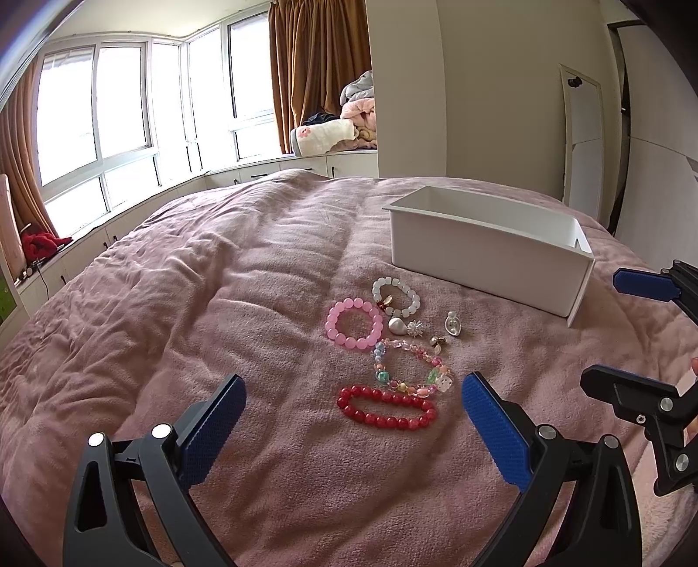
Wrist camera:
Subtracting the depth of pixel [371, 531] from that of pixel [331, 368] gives 11.5 centimeters.
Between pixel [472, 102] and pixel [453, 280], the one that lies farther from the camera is pixel [472, 102].
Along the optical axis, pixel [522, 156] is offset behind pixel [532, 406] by 97.8 centimeters.
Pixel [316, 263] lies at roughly 39.7 centimeters from the camera.
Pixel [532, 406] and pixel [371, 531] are 18.4 centimeters apart.
